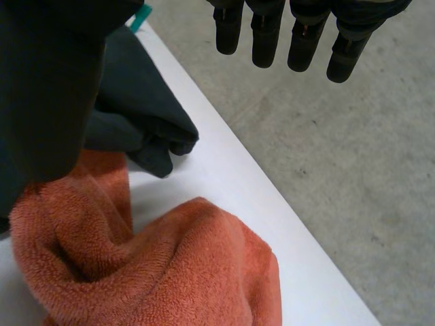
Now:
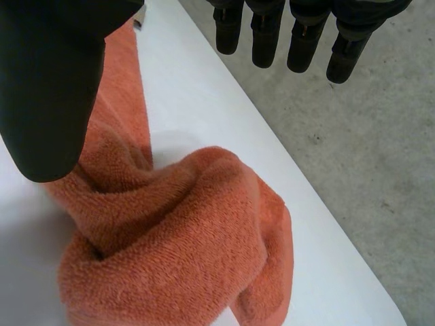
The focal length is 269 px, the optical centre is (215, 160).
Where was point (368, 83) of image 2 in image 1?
[348, 119]
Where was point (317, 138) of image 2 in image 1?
[303, 172]
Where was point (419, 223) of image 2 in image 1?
[409, 256]
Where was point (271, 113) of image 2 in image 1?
[257, 148]
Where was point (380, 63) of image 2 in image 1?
[358, 100]
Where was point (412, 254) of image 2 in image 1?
[406, 288]
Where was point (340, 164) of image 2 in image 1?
[327, 197]
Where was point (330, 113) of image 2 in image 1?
[314, 147]
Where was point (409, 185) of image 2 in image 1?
[396, 217]
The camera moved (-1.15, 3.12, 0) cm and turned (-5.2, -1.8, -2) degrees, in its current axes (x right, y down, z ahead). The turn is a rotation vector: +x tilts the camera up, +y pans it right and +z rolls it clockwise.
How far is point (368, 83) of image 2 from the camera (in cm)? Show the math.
In image 1: (348, 119)
Lens distortion: small
Corrected for the turn = (348, 119) rotated by (5.2, 1.8, 2) degrees = (363, 98)
Disparity in y = 98 − 83 = 15 px
Pixels from centre = 98 − 160 = -62 px
Depth = (focal length × move down − pixels from centre × move ahead) ÷ disparity = (269 × 3.12 − (-62) × 0) ÷ 15 = (839.28 − 0) ÷ 15 = 839.28 ÷ 15 = 56.0 cm
